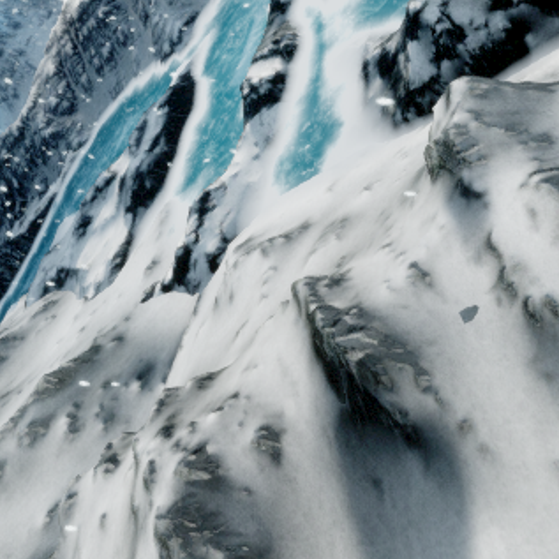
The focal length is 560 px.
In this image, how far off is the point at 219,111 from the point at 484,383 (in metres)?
7.12

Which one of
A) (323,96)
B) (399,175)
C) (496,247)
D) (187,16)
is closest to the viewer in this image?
(496,247)

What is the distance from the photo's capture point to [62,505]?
4.26 metres

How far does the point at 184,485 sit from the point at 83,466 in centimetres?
303

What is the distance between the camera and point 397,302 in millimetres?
2748

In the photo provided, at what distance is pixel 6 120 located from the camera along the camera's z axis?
923 inches

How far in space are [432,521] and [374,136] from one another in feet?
11.1

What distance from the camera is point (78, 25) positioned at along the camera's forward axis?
13.7 meters

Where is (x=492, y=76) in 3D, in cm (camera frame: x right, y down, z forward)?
(160, -152, 386)

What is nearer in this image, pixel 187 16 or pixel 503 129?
pixel 503 129

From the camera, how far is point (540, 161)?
240cm

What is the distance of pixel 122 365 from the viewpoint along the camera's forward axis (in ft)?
21.1

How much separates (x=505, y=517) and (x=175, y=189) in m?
6.93

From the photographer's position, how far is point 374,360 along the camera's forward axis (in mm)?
2638

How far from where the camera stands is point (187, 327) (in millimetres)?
6099

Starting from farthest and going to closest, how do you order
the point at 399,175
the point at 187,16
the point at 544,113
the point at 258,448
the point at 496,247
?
the point at 187,16 > the point at 399,175 > the point at 258,448 > the point at 544,113 > the point at 496,247

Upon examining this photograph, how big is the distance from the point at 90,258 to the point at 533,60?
24.9ft

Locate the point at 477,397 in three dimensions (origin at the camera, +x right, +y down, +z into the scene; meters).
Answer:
(0.84, 0.48, 2.39)

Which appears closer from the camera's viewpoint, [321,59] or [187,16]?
[321,59]

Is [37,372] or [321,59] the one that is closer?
[321,59]

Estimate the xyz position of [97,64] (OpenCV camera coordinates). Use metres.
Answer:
(-4.21, -5.14, 13.38)

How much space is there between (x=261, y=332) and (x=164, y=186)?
17.3 ft

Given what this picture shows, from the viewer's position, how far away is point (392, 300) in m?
2.77
